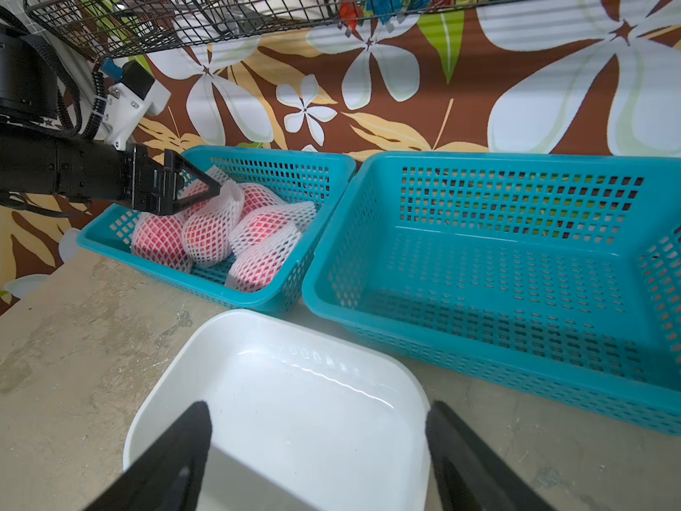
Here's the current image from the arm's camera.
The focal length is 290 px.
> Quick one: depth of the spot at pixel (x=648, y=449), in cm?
25.4
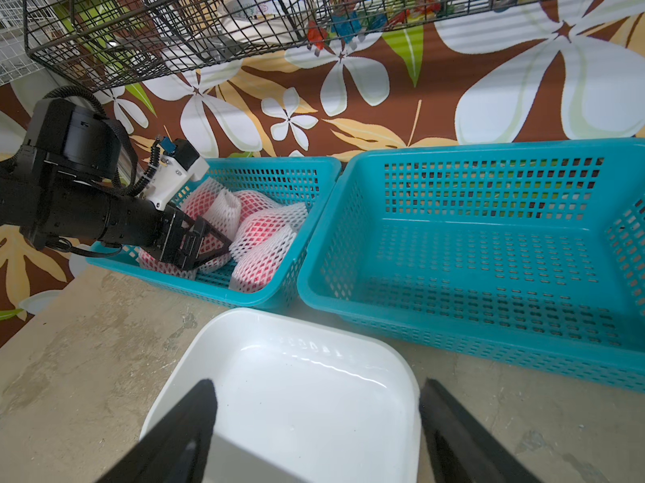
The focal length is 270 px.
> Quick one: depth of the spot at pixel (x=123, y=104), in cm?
55.8
